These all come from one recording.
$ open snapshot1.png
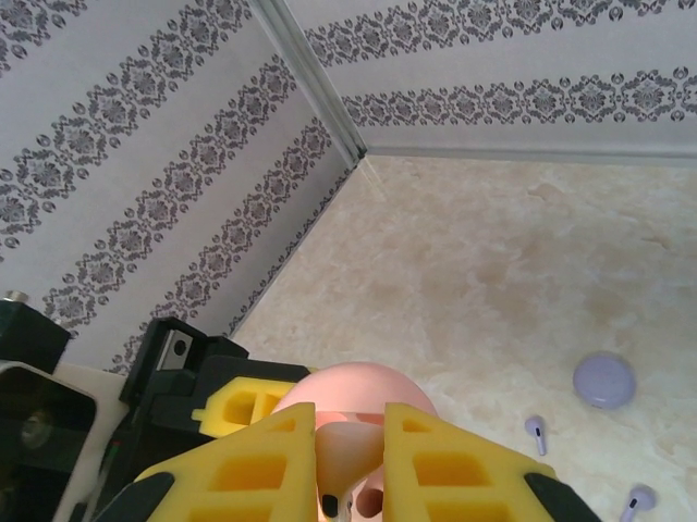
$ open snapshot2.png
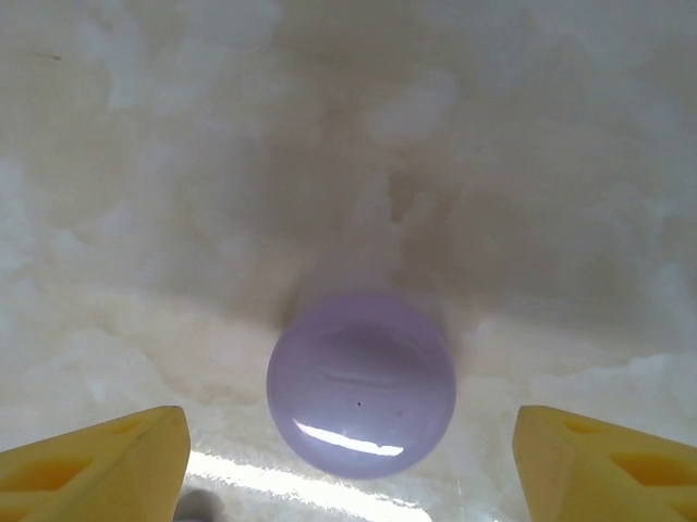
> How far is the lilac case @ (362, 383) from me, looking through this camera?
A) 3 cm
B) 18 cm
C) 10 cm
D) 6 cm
C) 10 cm
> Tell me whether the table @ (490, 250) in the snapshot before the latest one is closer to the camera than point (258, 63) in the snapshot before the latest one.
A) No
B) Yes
B) Yes
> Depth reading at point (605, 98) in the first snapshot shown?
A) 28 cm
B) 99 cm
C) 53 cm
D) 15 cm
C) 53 cm
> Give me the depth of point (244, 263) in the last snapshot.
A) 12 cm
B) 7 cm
A) 12 cm
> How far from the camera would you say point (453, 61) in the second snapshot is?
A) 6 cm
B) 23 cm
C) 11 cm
C) 11 cm
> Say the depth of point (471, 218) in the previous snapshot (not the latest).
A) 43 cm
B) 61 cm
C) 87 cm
B) 61 cm
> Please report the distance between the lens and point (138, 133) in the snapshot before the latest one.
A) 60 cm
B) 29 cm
A) 60 cm
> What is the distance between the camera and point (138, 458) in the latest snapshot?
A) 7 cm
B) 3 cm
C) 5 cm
A) 7 cm
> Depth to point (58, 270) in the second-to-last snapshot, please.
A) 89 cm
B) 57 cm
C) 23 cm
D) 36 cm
B) 57 cm
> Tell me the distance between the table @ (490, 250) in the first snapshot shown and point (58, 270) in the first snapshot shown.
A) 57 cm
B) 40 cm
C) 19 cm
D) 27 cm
A) 57 cm
